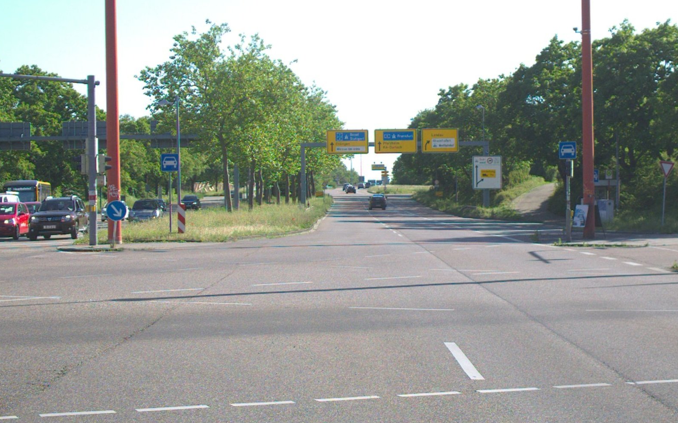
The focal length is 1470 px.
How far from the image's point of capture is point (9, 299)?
21.7 metres

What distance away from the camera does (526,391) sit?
12.0 meters

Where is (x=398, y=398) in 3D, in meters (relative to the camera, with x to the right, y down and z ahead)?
(0.47, 1.45, 11.47)

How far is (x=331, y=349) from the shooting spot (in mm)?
14978

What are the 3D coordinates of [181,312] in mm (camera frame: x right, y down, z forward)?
(-2105, 1338, 19620)

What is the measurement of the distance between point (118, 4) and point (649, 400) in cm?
3837

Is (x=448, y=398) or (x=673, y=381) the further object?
(x=673, y=381)

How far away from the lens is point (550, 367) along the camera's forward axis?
13.6 metres

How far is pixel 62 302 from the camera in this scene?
21.2 meters

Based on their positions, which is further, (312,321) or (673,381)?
(312,321)

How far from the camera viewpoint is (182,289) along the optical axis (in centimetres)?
2437

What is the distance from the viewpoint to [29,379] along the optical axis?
1262 cm

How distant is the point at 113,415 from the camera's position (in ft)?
34.9

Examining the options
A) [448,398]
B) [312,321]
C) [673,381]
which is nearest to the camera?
[448,398]

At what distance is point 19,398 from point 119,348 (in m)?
3.54

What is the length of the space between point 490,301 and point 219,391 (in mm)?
10328

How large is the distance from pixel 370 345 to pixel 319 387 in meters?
3.38

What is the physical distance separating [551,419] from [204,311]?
9.62 metres

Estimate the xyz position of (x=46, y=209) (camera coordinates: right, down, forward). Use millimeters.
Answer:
(-11128, -63, 55741)

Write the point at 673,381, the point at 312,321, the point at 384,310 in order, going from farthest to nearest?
the point at 384,310 > the point at 312,321 > the point at 673,381

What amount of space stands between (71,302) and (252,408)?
10766mm

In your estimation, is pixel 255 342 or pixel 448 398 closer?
pixel 448 398

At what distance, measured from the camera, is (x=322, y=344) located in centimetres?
1551
